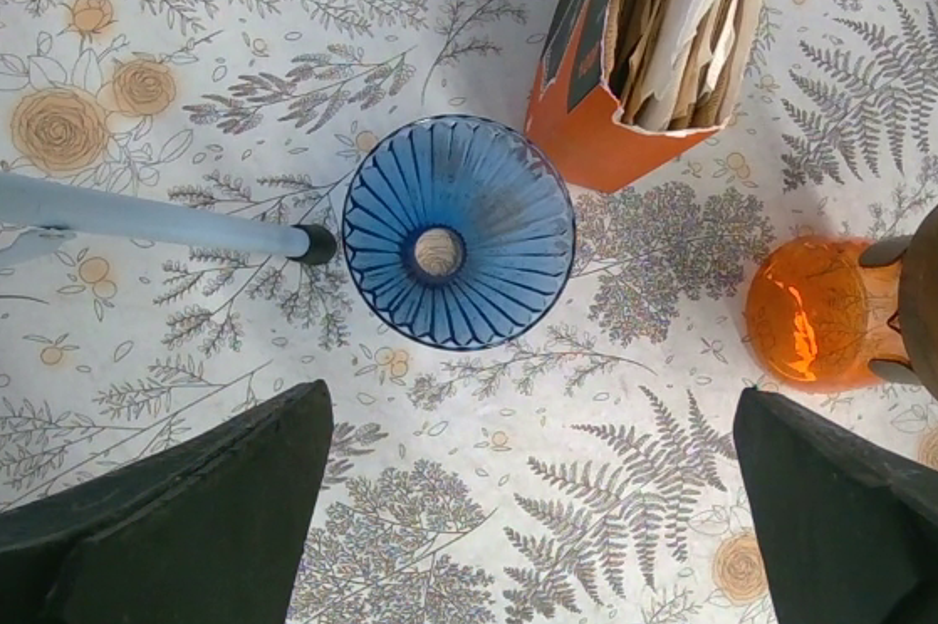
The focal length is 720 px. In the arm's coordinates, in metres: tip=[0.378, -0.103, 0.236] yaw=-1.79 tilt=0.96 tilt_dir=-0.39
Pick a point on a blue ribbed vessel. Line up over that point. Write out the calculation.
Blue ribbed vessel: at (458, 210)
Spot straight below the gripper: (432, 385)
Error right in the image ≈ 0.010 m
Error up in the image ≈ 0.085 m
Image right, in the arm's axes = (cos(yaw), sin(yaw)) = (cos(-1.79), sin(-1.79)) = (-0.217, -0.976)
Image up, in the arm's axes = (-sin(yaw), cos(yaw)) = (0.976, -0.217)
Move = error right * image right + error up * image up = 0.010 * (-0.217, -0.976) + 0.085 * (0.976, -0.217) = (0.081, -0.028) m
Target = tip + move = (0.378, -0.103) + (0.081, -0.028) = (0.459, -0.131) m
Length of the move = sqrt(0.081^2 + (-0.028)^2) = 0.086 m
Lined up before moving (within 0.02 m)? 0.086 >= 0.02, so no
